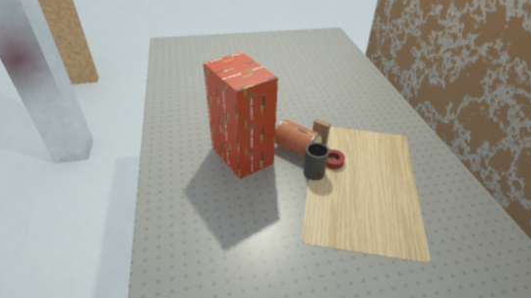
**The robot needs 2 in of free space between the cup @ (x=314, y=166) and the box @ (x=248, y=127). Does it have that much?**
yes

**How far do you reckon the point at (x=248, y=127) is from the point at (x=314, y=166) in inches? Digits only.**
7

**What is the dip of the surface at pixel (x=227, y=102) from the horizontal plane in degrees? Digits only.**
90

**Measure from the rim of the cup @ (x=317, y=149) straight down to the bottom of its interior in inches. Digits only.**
3

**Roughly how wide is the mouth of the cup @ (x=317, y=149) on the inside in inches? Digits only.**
2

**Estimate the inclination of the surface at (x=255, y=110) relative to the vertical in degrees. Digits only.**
0

